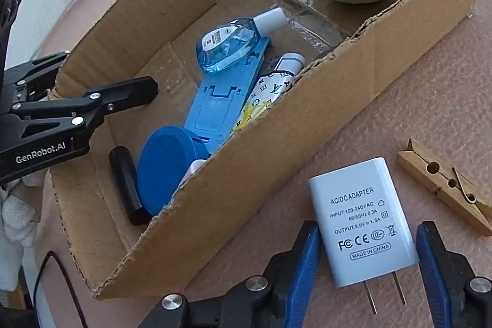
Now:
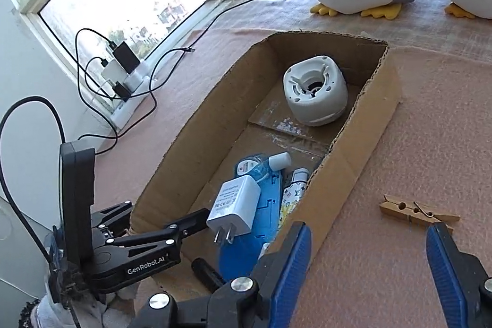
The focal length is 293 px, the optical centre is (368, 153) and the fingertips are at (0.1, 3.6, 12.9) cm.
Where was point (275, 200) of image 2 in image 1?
[242, 90]
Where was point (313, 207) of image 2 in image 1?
[293, 119]
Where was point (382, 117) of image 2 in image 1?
[442, 22]
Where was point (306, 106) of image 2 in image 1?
out of view
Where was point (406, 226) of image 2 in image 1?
[425, 198]
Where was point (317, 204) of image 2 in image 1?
[301, 117]
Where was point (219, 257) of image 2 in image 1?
[142, 151]
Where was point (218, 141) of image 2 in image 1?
out of view
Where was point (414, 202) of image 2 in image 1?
[452, 168]
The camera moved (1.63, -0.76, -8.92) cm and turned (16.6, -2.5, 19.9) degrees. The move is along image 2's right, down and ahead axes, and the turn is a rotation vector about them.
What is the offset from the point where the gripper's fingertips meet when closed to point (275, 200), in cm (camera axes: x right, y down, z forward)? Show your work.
Match in image 1: (242, 90)
Lens distortion: too large to triangulate
Depth by eye ≈ 23.8 cm
Right of the camera ≈ -7.8 cm
Down from the camera ≈ 4.0 cm
Offset = (right, down, depth) - fingertips = (-7.8, 4.0, 23.8) - (0.1, 3.6, 12.9) = (-7.9, 0.4, 10.9) cm
Between the fingers? no
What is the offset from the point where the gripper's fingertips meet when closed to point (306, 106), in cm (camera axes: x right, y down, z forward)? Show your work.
Match in image 1: out of view, so can't triangulate
Depth by eye ≈ 23.5 cm
Right of the camera ≈ -5.1 cm
Down from the camera ≈ -3.9 cm
Offset = (right, down, depth) - fingertips = (-5.1, -3.9, 23.5) - (0.1, 3.6, 12.9) = (-5.2, -7.5, 10.6) cm
Between the fingers? no
